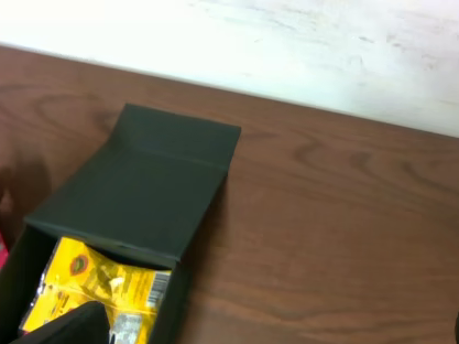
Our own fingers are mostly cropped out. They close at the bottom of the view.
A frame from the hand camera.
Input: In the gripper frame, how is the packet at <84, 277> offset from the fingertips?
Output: Left by 23.8 cm; down by 19.9 cm; forward by 28.0 cm.
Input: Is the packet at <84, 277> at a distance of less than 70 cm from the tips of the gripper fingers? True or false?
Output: True.
